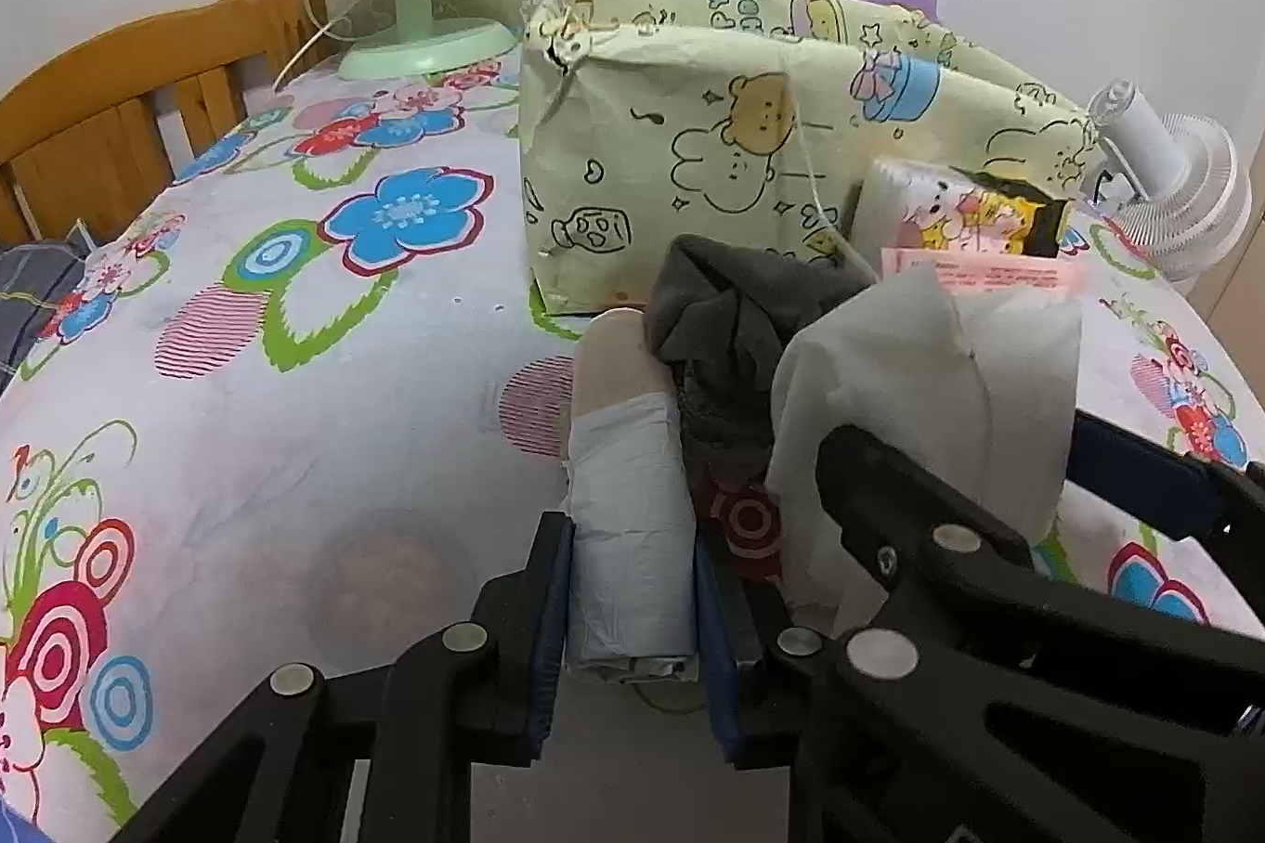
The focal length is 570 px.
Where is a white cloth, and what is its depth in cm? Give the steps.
Location: (627, 499)
Edges: (575, 533), (695, 533)
Size in pixels = 695 - 575 = 120 px
Real size ≈ 2.4 cm
Depth = focal length · real size / size in pixels = 570 · 2.4 / 120 = 11.4 cm
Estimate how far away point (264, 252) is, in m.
0.225
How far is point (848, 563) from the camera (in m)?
0.105
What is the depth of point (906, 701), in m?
0.045
